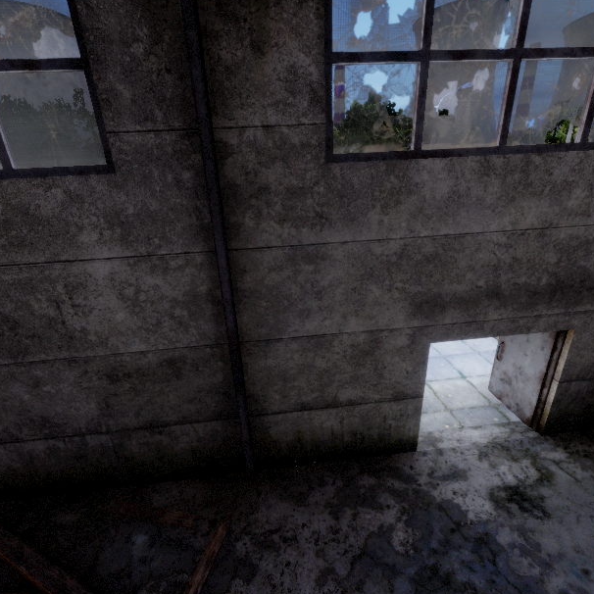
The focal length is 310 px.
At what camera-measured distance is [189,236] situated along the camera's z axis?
3.87 meters

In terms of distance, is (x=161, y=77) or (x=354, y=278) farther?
(x=354, y=278)

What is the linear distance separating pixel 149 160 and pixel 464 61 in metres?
3.75

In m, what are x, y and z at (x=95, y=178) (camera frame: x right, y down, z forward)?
(-2.28, -1.33, 3.52)

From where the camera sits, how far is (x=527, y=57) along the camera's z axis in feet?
12.0

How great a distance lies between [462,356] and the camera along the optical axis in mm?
8584

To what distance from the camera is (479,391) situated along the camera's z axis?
7.21 meters

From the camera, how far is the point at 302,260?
413cm

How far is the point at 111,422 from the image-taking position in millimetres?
4688

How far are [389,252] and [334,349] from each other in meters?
1.60

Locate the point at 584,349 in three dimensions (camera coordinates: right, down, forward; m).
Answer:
(4.73, 0.86, 5.22)

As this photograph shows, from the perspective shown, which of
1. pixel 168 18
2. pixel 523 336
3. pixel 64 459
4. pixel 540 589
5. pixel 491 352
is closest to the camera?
pixel 168 18

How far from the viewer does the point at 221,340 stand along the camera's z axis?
4.41m

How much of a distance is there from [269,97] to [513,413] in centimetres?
731

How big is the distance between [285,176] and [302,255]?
978 mm

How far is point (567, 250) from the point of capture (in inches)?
178

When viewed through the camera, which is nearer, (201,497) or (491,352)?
(201,497)

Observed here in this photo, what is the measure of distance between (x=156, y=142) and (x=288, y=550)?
212 inches

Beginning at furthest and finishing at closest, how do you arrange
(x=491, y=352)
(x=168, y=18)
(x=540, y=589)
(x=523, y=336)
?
(x=491, y=352), (x=523, y=336), (x=540, y=589), (x=168, y=18)

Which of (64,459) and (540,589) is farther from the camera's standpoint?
(64,459)

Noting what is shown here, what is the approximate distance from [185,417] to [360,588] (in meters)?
3.17

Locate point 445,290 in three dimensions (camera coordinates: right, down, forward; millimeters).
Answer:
(2131, -90, 4537)

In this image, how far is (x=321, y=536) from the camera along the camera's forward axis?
14.2 ft
